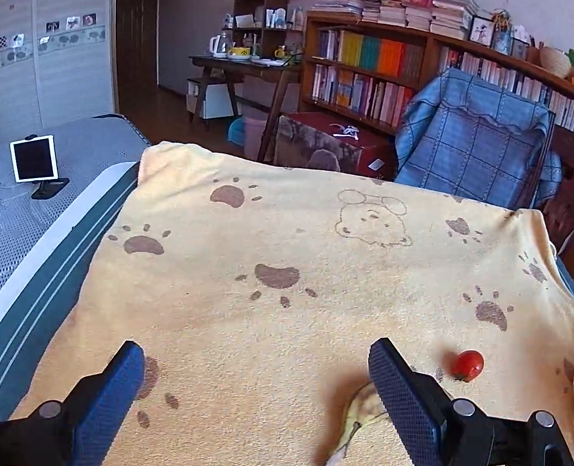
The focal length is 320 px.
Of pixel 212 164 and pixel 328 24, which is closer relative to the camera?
pixel 212 164

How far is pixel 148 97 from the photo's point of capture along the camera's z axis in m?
3.853

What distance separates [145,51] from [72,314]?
17.635 ft

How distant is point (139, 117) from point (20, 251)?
285.3 centimetres

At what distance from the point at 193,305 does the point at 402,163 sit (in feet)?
3.751

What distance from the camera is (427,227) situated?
0.402m

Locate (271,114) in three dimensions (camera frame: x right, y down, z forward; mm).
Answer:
(-82, -713, 1815)

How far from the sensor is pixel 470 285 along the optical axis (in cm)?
32.2

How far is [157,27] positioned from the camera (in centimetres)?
415.7

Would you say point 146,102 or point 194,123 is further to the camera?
point 146,102

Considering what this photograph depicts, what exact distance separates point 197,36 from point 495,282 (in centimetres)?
399.5

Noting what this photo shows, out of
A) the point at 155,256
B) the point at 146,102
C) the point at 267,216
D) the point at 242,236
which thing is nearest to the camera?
the point at 155,256

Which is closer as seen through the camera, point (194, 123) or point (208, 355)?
point (208, 355)

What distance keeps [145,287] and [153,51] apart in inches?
215.18

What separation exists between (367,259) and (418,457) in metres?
0.277

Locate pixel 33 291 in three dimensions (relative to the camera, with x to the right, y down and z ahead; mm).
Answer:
(-258, 56, 246)

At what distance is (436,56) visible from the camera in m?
1.118

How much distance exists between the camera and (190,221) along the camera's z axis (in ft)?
1.160

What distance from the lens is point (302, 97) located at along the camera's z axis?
1830mm

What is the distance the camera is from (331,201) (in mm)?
405

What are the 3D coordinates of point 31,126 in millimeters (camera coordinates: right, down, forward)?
(-2582, -1175, 2357)

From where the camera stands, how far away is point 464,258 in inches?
14.14

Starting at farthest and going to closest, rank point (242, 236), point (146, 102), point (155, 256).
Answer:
point (146, 102)
point (242, 236)
point (155, 256)
